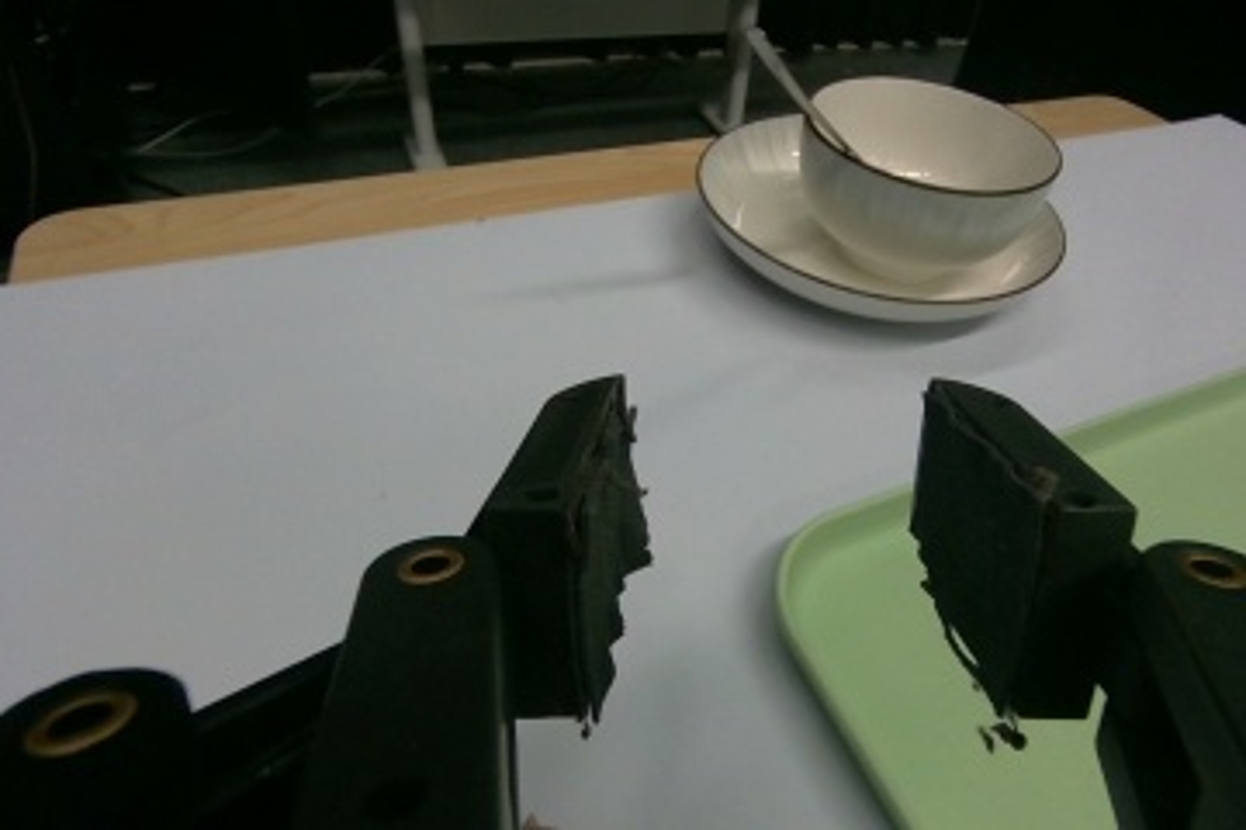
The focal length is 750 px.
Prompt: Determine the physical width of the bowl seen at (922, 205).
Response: Around 10.4 centimetres.

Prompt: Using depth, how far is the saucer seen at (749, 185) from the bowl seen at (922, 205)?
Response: Around 12.7 centimetres.

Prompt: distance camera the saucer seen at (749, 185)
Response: Around 40.3 centimetres.

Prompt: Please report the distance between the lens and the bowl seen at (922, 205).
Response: Around 29.9 centimetres.

